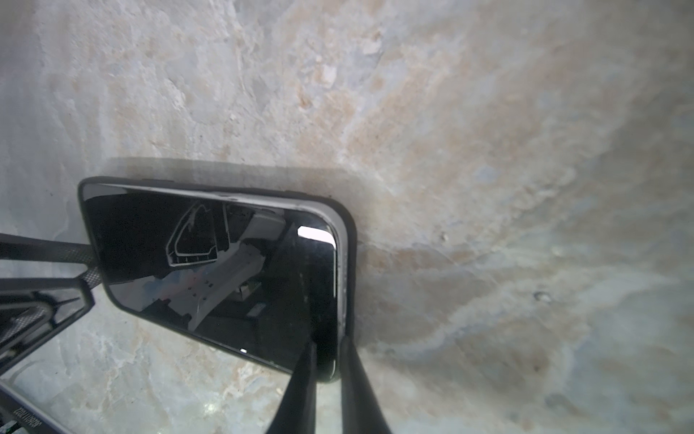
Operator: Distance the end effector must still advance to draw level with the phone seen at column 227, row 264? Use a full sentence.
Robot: The approach-axis offset between the TCP and the phone seen at column 227, row 264 is 24 millimeters.
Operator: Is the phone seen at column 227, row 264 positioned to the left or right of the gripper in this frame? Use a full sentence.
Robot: To grasp the phone seen at column 227, row 264, the jaws have to slide left.
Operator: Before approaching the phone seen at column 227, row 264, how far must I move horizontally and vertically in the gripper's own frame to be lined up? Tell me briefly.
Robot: Go 42 millimeters to the left and 23 millimeters up.
